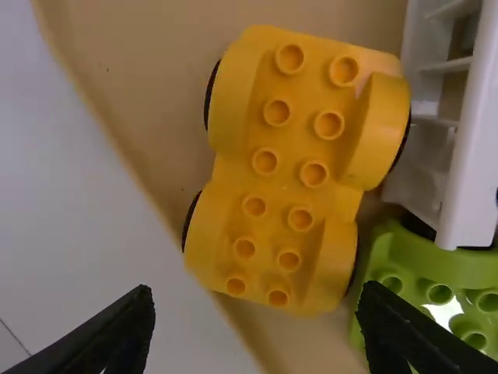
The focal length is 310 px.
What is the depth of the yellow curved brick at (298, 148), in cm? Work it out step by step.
Physical span: about 8.8 cm
Edge pixels: (260, 302), (326, 39)
Span in the image = sqrt((326 - 260)^2 + (302 - 39)^2) = 271 px
Depth = focal length * physical span / span in the image = 310 * 8.8 / 271 = 10.1 cm
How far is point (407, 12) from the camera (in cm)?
10.0
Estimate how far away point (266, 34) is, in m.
0.091
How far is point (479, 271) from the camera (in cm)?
9.3
